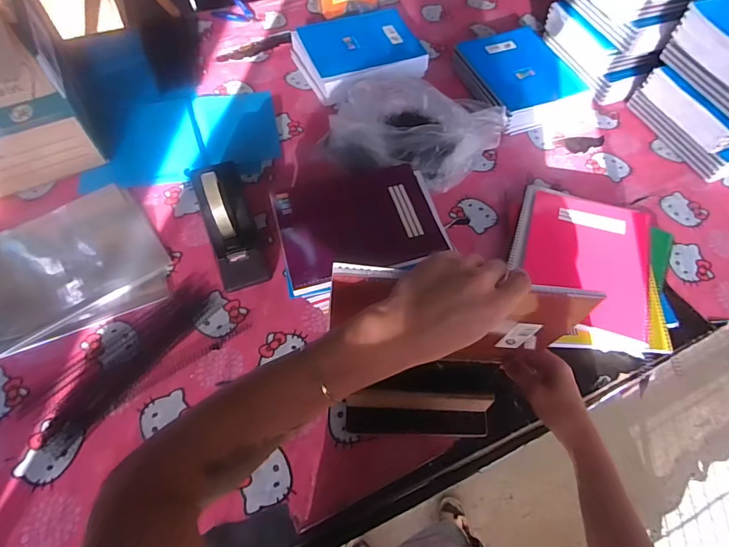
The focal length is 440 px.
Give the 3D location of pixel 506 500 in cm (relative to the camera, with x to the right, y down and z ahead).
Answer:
(46.6, 74.2, 141.2)

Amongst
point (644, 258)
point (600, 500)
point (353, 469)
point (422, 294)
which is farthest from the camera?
point (644, 258)

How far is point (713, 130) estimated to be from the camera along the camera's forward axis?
2.721 feet

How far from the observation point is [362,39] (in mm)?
1018

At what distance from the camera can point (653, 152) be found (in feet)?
3.095

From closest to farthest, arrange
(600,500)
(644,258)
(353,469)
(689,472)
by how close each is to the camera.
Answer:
1. (600,500)
2. (353,469)
3. (644,258)
4. (689,472)

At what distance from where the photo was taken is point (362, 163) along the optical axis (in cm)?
85.7

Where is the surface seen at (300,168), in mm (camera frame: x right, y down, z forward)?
(-127, -209, 886)

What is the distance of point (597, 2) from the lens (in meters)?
0.904

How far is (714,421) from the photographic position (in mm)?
1561

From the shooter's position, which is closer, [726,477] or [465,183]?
[465,183]

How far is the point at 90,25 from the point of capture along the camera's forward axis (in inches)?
82.84

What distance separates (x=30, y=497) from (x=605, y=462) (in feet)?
2.324

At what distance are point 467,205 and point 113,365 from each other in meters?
0.655

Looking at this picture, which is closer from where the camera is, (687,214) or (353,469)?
(353,469)

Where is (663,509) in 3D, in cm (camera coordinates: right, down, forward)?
(101.1, 79.7, 143.4)

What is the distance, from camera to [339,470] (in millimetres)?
599

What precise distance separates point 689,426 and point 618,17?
1.436 meters

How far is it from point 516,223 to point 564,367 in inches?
14.04

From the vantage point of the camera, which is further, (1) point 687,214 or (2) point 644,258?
(1) point 687,214

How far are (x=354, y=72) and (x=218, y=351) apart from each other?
65.3 cm

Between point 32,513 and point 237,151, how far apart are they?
2.192 ft

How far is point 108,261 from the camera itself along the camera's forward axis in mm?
825
